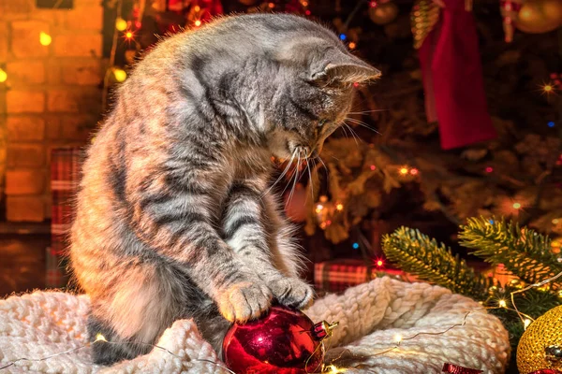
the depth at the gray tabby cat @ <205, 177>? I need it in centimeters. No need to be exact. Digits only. 73
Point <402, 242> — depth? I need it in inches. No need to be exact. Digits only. 32
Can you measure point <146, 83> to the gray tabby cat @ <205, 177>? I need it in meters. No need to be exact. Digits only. 0.09
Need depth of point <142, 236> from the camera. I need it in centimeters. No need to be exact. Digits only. 72
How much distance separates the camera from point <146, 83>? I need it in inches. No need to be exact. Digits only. 29
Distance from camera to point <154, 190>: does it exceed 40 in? no
